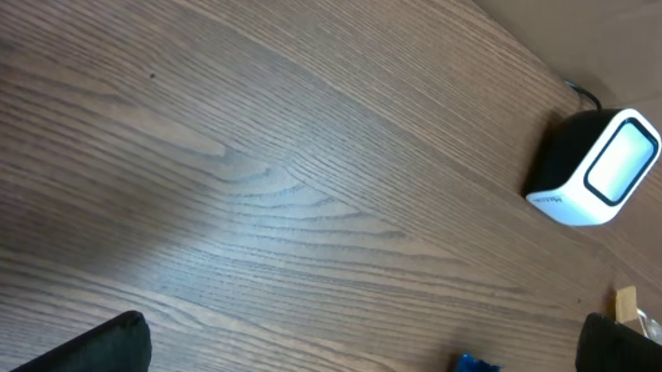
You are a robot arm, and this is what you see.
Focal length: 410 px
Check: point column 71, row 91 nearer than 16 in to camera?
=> yes
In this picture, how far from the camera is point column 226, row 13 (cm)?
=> approximately 32.7 cm
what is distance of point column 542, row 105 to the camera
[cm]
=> approximately 46.7 cm
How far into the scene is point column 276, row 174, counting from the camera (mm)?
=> approximately 345 mm
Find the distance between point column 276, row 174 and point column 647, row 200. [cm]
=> approximately 55.0 cm
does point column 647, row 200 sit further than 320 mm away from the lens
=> yes
